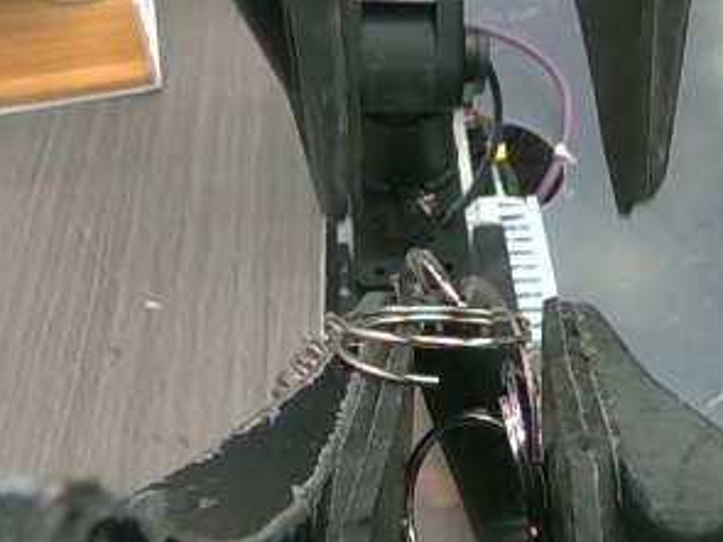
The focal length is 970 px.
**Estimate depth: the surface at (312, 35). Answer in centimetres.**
Measured from the camera, the surface at (312, 35) is 15.2 centimeters away.

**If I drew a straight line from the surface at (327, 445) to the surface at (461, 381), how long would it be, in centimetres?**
The direct distance between the surface at (327, 445) and the surface at (461, 381) works out to 3.9 centimeters.

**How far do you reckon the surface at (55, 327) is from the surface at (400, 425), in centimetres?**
The segment joining the surface at (55, 327) and the surface at (400, 425) has a length of 50.6 centimeters.

